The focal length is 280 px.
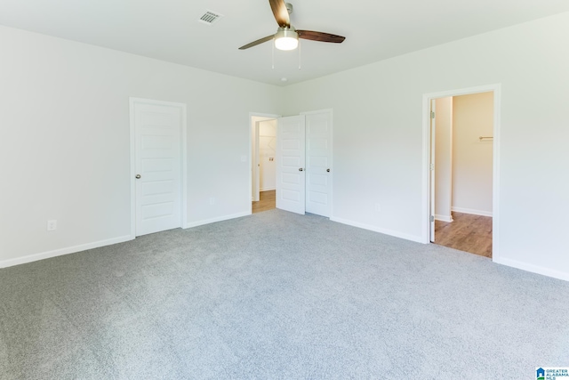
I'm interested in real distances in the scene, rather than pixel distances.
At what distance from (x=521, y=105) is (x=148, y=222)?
5.12 meters

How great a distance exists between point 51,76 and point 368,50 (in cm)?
402

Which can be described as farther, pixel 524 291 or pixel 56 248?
pixel 56 248

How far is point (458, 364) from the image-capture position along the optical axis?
1704 mm

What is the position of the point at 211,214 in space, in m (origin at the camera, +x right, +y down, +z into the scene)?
(-1.34, 0.44, 5.07)

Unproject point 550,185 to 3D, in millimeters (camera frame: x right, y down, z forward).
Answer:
(2789, -47, 2910)

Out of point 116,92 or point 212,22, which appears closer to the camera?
point 212,22

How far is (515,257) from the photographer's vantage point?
3.17 m

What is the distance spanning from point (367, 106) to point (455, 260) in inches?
102

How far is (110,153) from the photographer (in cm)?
384

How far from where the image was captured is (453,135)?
5945 millimetres

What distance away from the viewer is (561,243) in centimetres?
288

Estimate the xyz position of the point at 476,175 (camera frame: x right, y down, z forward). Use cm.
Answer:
(391, -29, 566)

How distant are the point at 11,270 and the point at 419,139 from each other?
5.24 metres

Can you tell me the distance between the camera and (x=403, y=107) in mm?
4074

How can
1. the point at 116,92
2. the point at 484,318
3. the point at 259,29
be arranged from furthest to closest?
the point at 116,92, the point at 259,29, the point at 484,318

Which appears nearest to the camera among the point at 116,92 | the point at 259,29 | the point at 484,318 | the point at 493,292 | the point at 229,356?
the point at 229,356

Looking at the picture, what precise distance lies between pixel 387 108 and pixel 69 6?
4.00m

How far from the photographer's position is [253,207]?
6461mm

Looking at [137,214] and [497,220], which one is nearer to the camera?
[497,220]

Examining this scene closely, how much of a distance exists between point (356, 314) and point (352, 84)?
374cm

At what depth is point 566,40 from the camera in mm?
2754

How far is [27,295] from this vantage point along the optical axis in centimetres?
251
